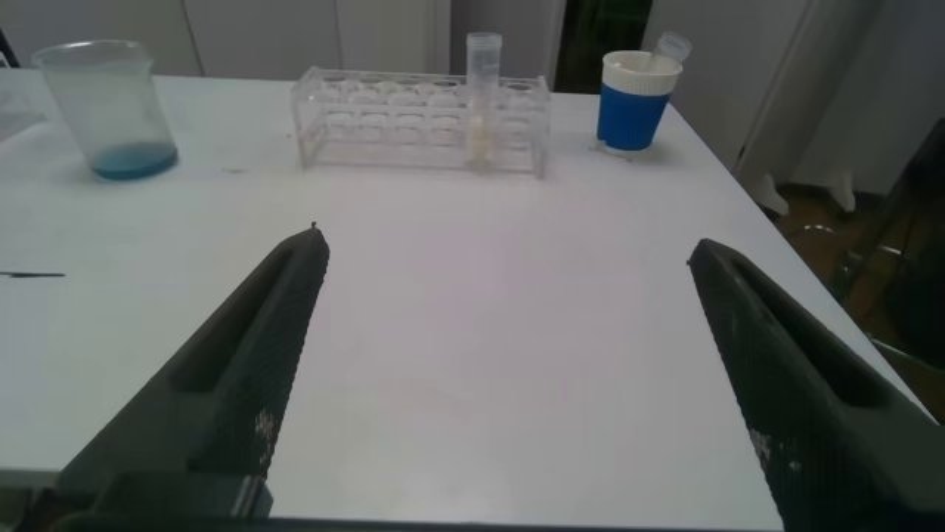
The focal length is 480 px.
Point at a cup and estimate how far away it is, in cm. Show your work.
Position in the image: (635, 90)
Opposite edges: (635, 152), (643, 52)
Size in the image = √((643 - 635)² + (152 - 52)²) = 100 px
Real size ≈ 10.4 cm
Depth = focal length · real size / size in the image = 480 · 10.4 / 100 = 49.9 cm
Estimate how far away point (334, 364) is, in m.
0.282
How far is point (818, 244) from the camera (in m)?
1.562
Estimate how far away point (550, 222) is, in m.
0.408
